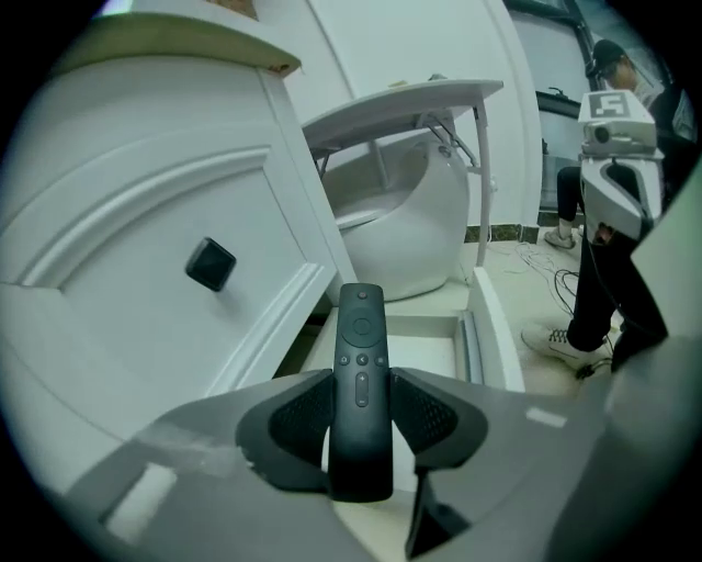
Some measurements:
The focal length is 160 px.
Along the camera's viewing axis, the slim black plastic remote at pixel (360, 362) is 11.1 centimeters out.
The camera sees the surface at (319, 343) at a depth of 25.5 centimeters.
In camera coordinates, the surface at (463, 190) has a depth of 45.6 centimeters.
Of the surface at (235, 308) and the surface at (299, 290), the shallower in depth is the surface at (235, 308).
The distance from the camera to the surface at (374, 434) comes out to 9.1 centimeters.
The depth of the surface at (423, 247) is 53.3 centimeters.
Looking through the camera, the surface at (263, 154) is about 12.8 centimeters away.
